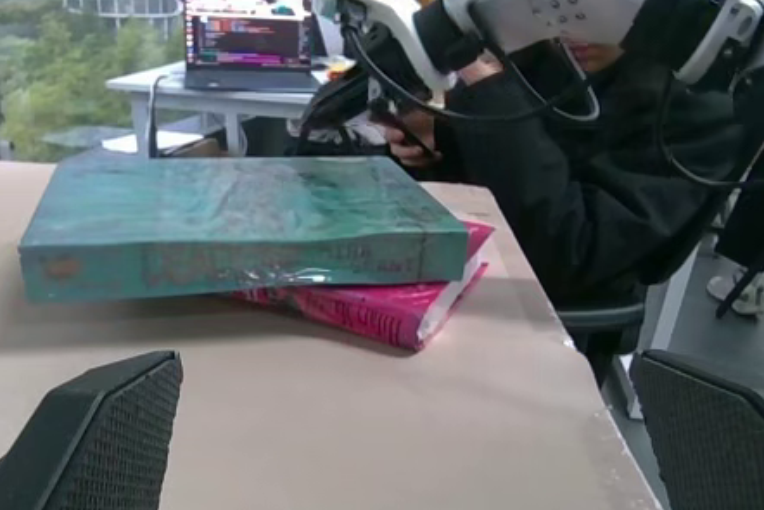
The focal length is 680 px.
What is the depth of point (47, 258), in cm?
34.6
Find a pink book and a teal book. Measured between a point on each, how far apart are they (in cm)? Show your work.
Pink book: pixel (398, 315), depth ≈ 36.5 cm
Teal book: pixel (125, 225), depth ≈ 37.8 cm
Offset across the image ≈ 15.9 cm
Depth offset = 37.8 − 36.5 = 1.3 cm
Straight-line distance = √(offset across the image² + depth offset²) = √(15.9² + 1.3²) = 16.0 cm
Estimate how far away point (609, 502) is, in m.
0.266
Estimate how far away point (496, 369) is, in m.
0.352
